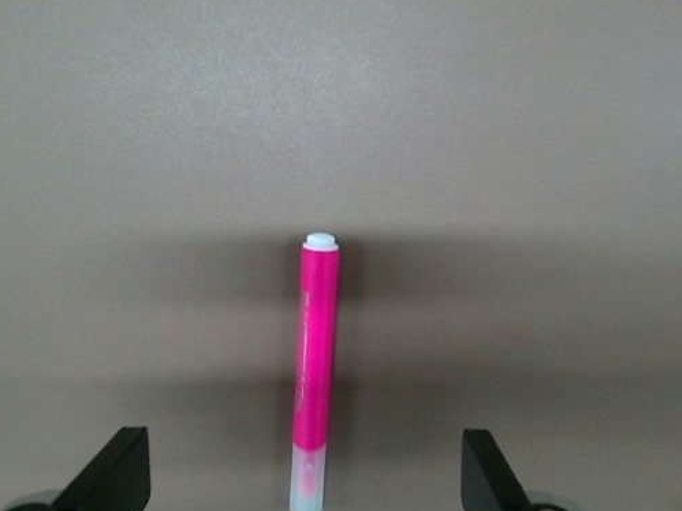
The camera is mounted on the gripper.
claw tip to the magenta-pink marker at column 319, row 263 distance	7 cm.
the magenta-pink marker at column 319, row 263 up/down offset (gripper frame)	5 cm up.
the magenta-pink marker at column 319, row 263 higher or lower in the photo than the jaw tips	Higher.
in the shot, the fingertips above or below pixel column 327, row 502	Above.
